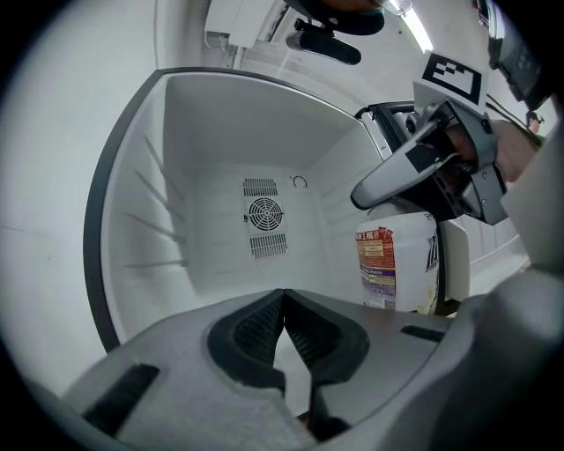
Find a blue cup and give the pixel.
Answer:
I can't see the blue cup here.
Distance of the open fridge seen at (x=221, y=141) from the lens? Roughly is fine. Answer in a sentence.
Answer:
The camera's distance to the open fridge seen at (x=221, y=141) comes out to 21 cm.
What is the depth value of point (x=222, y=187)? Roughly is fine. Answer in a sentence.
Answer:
Point (x=222, y=187) sits 25 cm from the camera.
